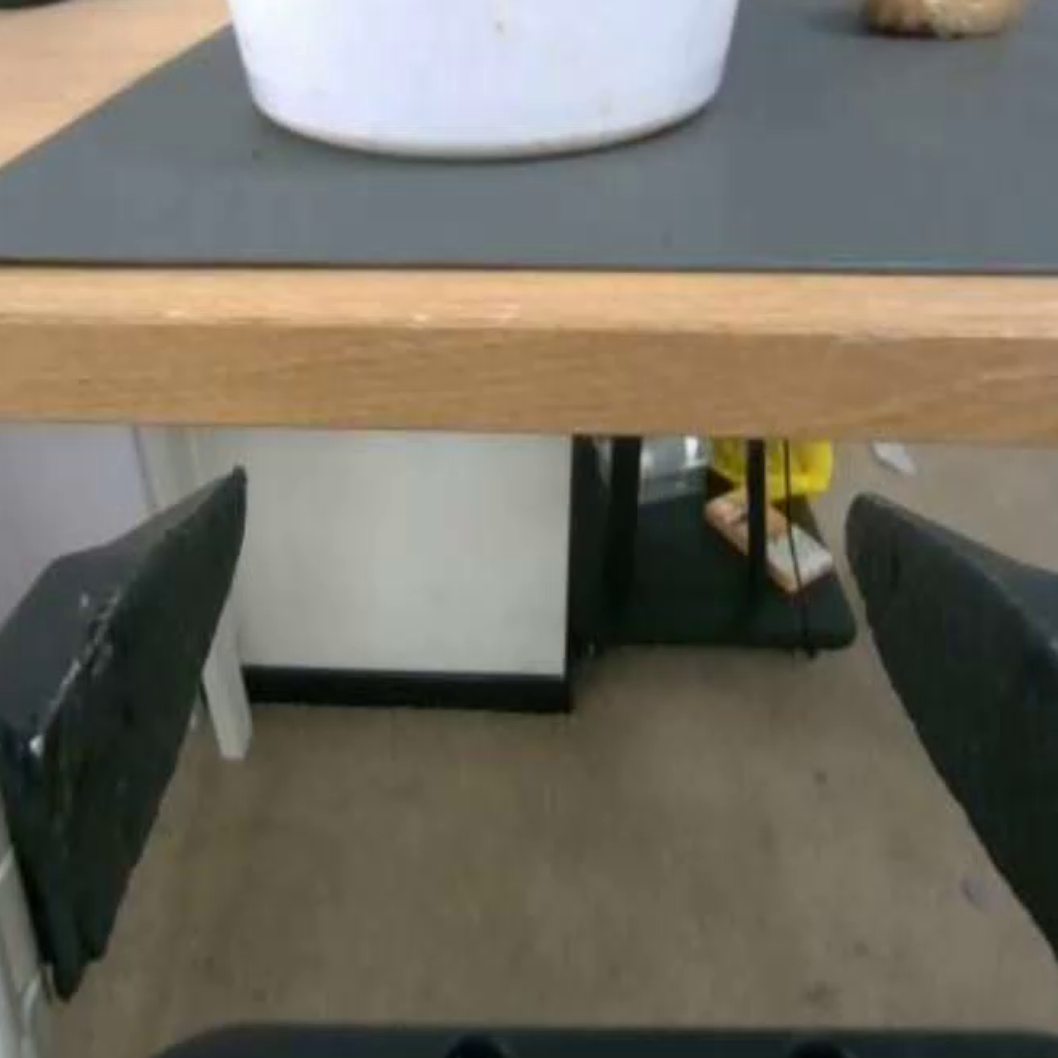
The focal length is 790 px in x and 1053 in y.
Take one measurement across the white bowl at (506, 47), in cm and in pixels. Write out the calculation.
Real size ≈ 17.8 cm
Opposite edges: (241, 47), (728, 47)
Size in the image = 728 - 241 = 487 px
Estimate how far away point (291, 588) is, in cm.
112.9
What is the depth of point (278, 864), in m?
1.00
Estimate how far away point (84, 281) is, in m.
0.22
